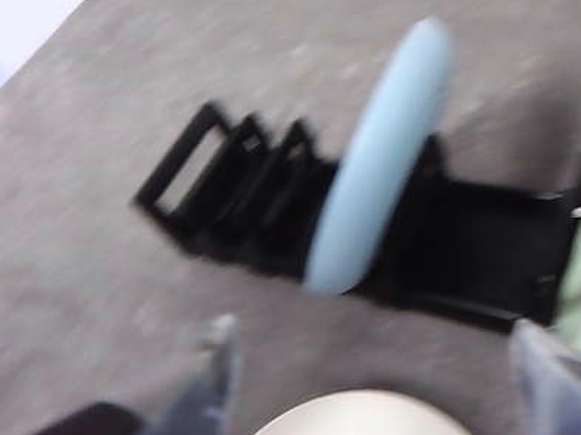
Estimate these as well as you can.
* **the light blue plate at (400, 118) fingertip range:** 9 inches.
